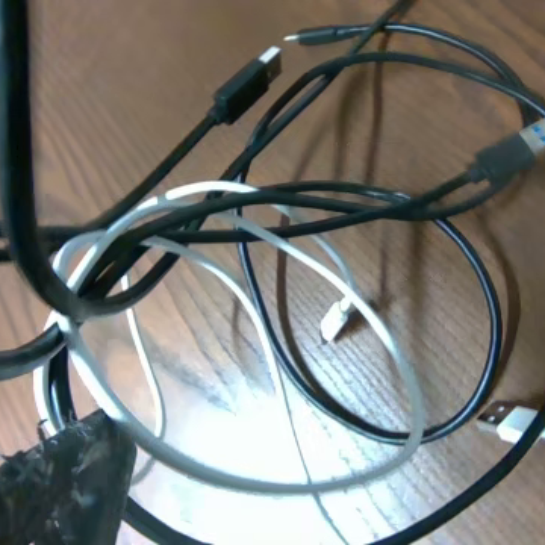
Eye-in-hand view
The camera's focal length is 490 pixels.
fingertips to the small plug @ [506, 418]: 0.123 meters
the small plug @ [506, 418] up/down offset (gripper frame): down: 0.065 meters
